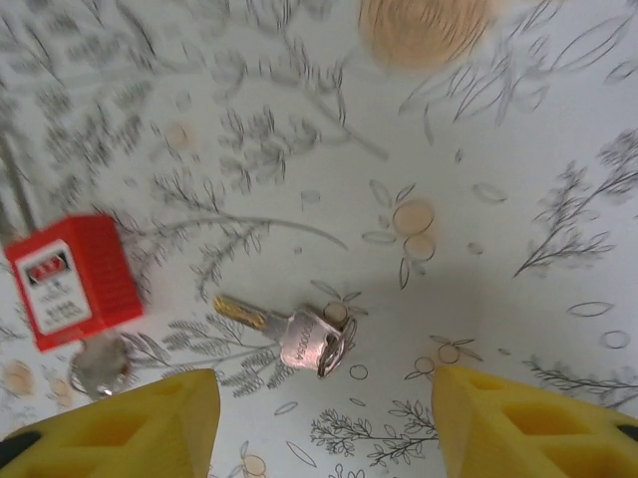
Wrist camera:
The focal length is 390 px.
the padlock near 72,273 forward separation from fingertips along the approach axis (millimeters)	56
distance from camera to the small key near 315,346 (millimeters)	141
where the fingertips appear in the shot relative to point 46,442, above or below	above
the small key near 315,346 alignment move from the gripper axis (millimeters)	left 3; down 23
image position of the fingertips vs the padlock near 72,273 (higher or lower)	lower
